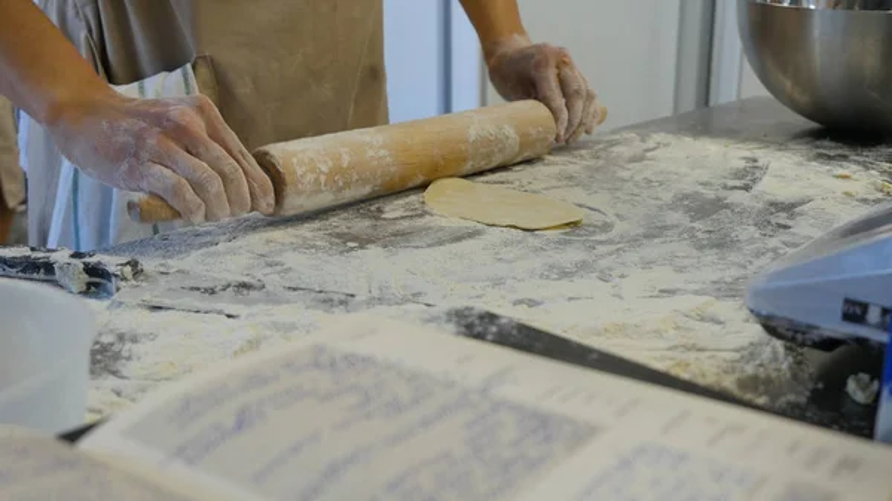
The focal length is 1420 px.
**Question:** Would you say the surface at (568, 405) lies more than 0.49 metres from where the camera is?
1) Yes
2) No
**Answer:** 1) Yes

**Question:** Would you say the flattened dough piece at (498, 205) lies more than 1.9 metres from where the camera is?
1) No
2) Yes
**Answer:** 1) No

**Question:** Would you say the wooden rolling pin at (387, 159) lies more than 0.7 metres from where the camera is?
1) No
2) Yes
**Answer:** 2) Yes

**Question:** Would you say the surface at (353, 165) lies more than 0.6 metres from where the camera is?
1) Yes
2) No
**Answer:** 1) Yes

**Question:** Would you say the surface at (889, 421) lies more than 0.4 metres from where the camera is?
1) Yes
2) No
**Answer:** 1) Yes

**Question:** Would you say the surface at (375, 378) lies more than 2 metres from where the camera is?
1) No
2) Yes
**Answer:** 1) No

